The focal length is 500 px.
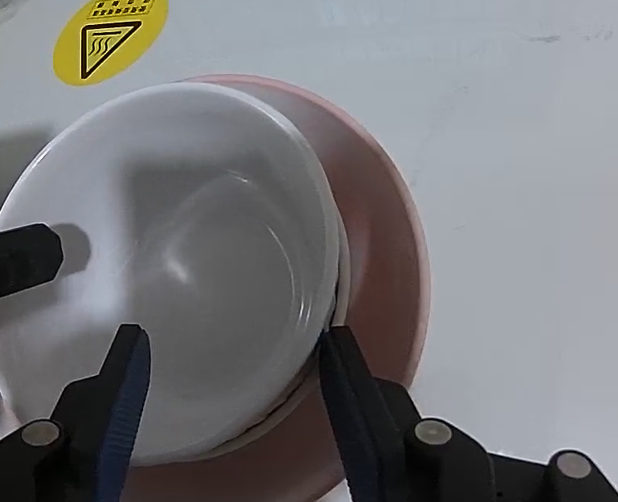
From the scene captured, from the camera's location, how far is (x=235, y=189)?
0.541ft

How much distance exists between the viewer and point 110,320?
0.164 metres

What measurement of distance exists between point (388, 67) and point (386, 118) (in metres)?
0.032

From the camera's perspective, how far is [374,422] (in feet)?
0.287

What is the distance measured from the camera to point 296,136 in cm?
13.1

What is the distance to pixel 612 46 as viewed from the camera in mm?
224

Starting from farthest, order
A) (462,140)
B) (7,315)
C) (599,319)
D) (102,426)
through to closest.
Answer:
(462,140), (599,319), (7,315), (102,426)

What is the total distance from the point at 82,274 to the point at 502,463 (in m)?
0.145

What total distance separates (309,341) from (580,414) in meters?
0.142

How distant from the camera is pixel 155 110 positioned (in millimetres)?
151

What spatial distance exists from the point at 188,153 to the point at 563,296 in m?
0.165

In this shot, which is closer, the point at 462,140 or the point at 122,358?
the point at 122,358

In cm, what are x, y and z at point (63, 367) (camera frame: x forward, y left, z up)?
(14.3, 7.8, -3.9)

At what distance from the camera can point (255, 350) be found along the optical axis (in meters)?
0.159

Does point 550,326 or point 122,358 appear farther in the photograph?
point 550,326

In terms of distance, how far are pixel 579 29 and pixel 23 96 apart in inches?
14.82

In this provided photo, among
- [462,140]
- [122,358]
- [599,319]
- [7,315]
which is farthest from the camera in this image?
[462,140]

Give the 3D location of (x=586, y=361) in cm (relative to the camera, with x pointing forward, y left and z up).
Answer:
(18.5, -12.0, -4.9)

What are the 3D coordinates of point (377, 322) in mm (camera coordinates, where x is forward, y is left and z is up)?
(131, -19, -19)

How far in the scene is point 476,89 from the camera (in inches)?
9.21

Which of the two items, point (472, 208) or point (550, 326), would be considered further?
point (472, 208)

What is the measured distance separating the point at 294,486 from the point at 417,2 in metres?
0.256

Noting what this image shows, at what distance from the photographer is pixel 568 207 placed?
0.207 m
